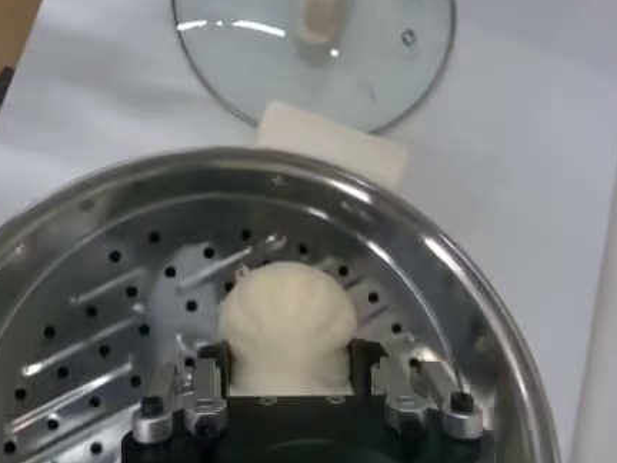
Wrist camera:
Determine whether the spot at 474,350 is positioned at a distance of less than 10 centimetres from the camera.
Nope
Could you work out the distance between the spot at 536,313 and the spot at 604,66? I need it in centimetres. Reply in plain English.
Straight-line distance, the spot at 536,313 to the spot at 604,66: 27.2 centimetres.
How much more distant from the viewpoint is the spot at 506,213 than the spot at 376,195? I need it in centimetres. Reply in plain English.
The distance from the camera to the spot at 506,213 exceeds that to the spot at 376,195 by 24.4 centimetres.
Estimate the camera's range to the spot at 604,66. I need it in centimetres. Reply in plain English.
The spot at 604,66 lies at roughly 51.8 centimetres from the camera.
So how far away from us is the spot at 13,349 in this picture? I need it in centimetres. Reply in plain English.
The camera sees the spot at 13,349 at a depth of 24.4 centimetres.
